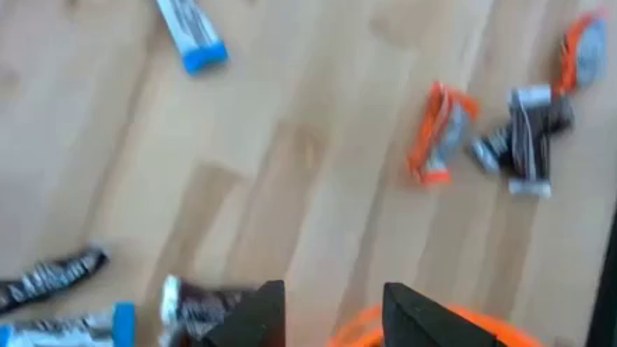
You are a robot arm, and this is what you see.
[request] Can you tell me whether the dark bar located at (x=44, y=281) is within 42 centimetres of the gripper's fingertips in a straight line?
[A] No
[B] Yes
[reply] [B] Yes
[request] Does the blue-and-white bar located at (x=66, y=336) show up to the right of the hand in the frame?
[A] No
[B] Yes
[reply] [A] No
